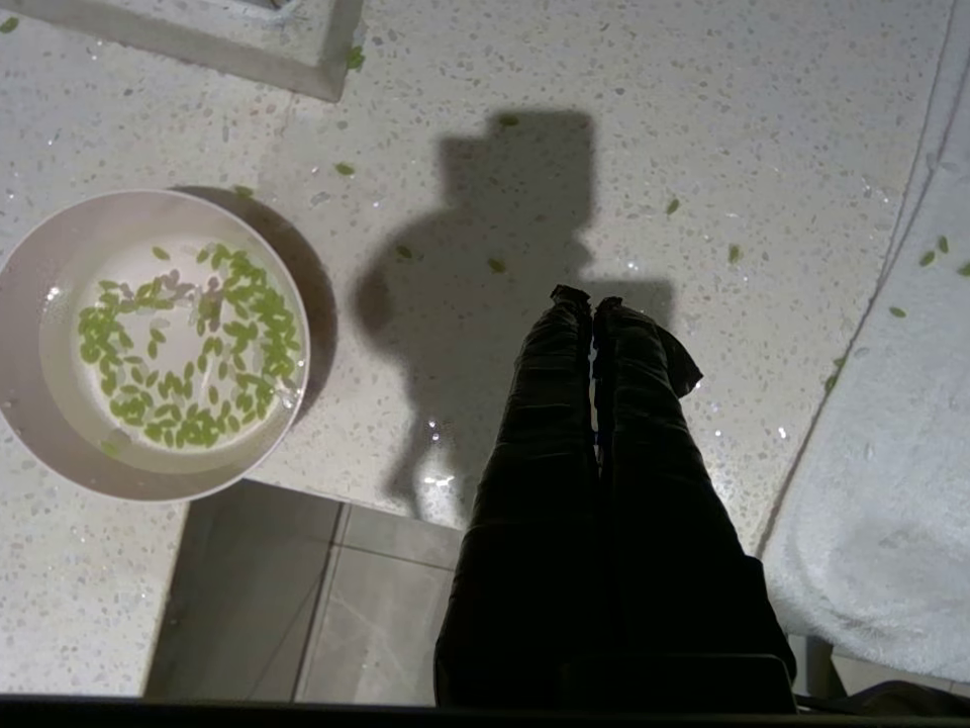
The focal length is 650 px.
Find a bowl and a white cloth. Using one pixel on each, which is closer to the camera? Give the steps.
Bowl: pixel (146, 355), depth ~ 29.3 cm
White cloth: pixel (954, 441), depth ~ 33.3 cm
Depths: 29.3 < 33.3
Closer: bowl
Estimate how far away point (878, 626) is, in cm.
33.7
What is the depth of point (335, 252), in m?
0.314
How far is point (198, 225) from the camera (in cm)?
28.8
